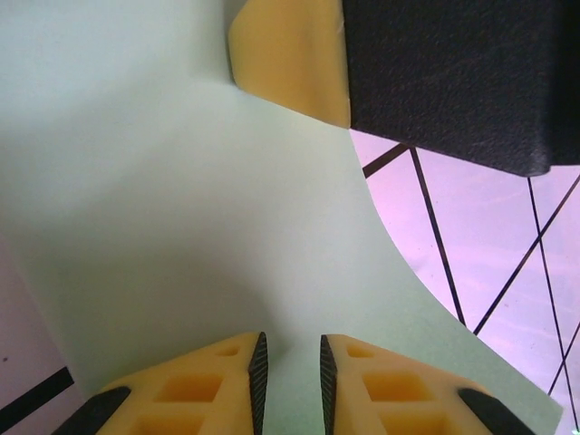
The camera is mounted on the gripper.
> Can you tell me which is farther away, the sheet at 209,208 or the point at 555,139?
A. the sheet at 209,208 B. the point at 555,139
A.
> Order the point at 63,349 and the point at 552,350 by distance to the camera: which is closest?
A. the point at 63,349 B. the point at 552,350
A.
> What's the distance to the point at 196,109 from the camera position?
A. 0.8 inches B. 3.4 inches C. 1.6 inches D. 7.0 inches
B.
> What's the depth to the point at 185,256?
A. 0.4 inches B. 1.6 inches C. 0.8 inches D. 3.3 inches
D.
